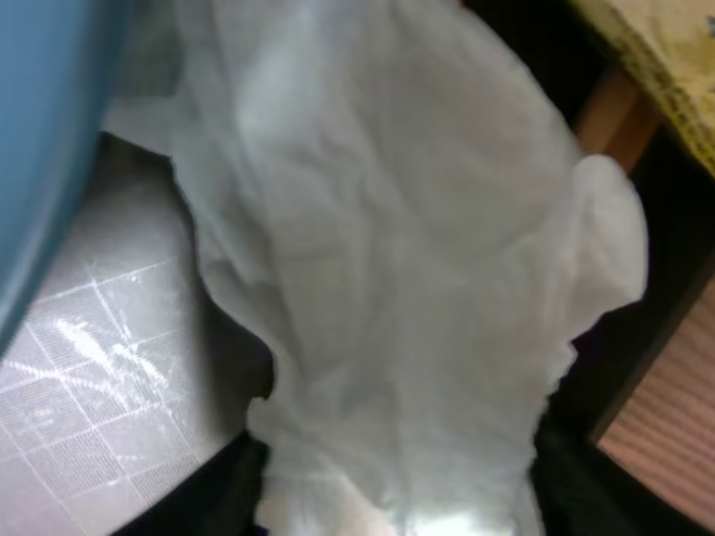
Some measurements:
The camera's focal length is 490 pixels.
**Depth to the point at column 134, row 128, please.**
About 0.075m from the camera.

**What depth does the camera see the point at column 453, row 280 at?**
0.069m, roughly.

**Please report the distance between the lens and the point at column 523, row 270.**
I'd estimate 0.069m.

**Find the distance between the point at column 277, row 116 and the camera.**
The point at column 277, row 116 sits about 0.068m away.

